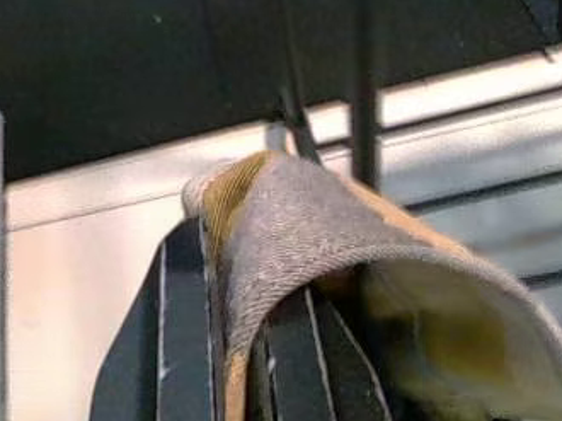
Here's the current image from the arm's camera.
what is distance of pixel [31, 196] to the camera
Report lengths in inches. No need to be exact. 42 in
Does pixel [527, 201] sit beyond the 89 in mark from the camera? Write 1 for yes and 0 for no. 0
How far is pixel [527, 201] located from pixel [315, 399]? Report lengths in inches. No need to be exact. 37 in
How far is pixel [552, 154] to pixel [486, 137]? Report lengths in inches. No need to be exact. 3 in
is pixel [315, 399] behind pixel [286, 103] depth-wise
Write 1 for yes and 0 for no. 0
